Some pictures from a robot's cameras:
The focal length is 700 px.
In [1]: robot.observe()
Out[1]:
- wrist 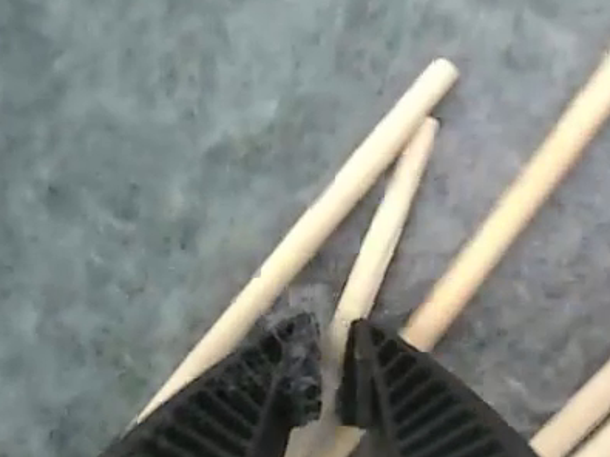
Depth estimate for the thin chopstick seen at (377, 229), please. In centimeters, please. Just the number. 13.8
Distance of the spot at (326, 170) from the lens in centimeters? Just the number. 14.2
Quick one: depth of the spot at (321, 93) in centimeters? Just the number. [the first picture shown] 14.2
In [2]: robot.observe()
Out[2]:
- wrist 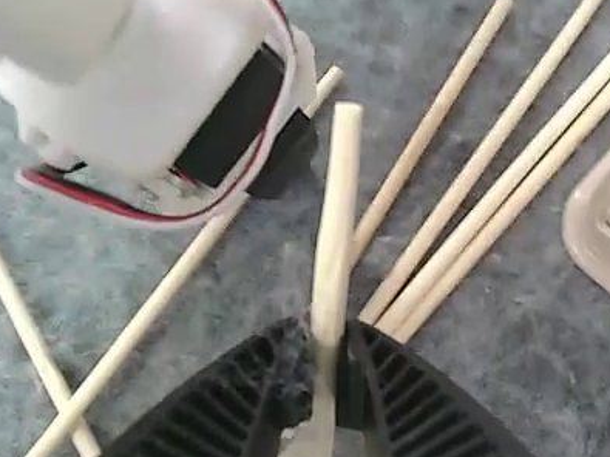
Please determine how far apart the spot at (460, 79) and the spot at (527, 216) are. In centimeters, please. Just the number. 5.3
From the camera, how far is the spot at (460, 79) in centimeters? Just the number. 23.8
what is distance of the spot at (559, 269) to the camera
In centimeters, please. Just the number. 22.0
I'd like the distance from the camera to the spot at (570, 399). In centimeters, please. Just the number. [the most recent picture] 21.1
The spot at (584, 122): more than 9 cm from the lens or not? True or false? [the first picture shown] True
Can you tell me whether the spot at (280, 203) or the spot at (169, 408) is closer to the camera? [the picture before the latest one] spot at (169, 408)
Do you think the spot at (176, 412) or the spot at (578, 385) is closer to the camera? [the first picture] spot at (176, 412)
